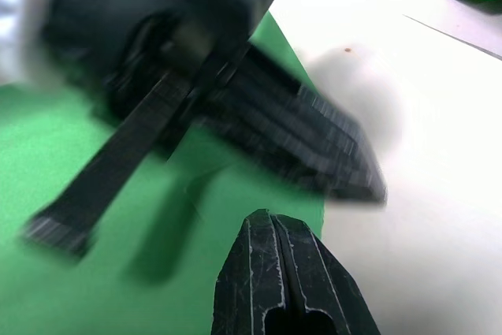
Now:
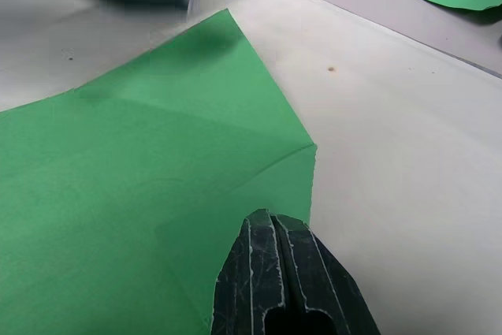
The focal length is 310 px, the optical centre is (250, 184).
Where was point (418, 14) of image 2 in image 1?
[430, 2]
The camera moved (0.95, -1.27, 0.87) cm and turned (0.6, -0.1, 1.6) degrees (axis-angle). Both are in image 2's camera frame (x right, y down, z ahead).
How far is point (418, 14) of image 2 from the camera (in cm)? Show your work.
Same point in image 1: (430, 2)
Lens distortion: small
Corrected for the turn = (430, 2) rotated by (-0.6, 0.1, -1.6) degrees = (425, 1)
Shift in y = 1 - 14 = -13 px
Pixels from centre = 1 - 184 = -183 px
Depth = (focal length × move down - pixels from centre × move ahead) / shift = (310 × (-1.27) - (-183) × 0.87) / (-13) = (-393.7 - (-159.21)) / (-13) = -234.49 / (-13) = 18.0 cm
